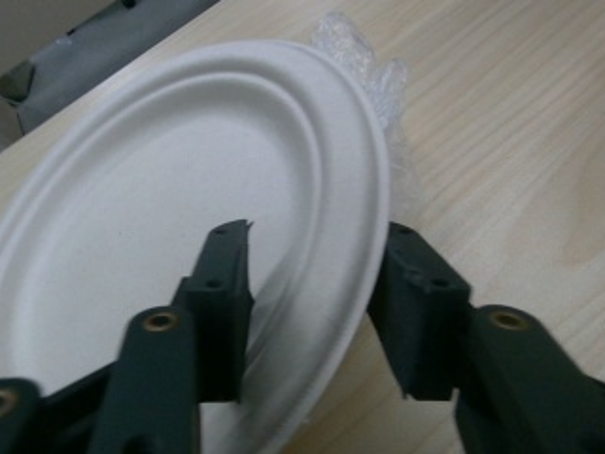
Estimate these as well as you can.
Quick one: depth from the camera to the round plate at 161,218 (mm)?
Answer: 153 mm
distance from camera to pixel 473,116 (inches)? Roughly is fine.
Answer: 9 in
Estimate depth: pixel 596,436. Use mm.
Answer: 50 mm
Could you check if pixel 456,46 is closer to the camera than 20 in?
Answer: Yes
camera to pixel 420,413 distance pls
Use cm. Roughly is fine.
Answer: 15 cm
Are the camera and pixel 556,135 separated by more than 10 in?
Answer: No
